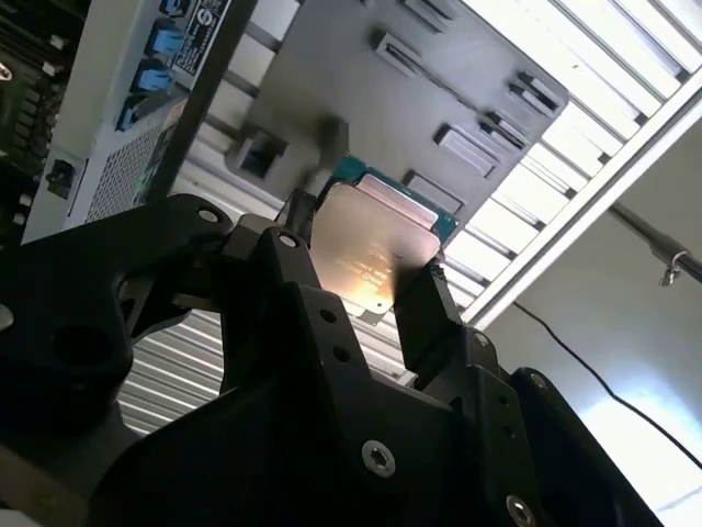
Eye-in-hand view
Query: the depth at pixel (x=658, y=456)? Give it in cm. A rough figure will do. Answer in JSON.
Result: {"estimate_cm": 200}
Query: Which would the camera see as farther away: pixel (x=350, y=266) or pixel (x=235, y=424)? Answer in JSON.
Result: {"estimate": "pixel (x=350, y=266)"}
Query: What is the distance between the camera and pixel (x=349, y=129)? Give it in cm. A rough figure will do. Answer in JSON.
Result: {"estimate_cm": 36}
Query: Quick check: how far is pixel (x=658, y=456) from pixel (x=350, y=266)? Give it in cm. A rough figure will do. Answer in JSON.
Result: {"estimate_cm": 251}
